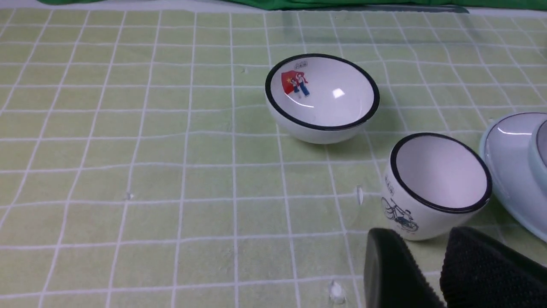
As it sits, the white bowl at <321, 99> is 0.051 m tall.
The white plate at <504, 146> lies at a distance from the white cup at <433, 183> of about 0.120 m.
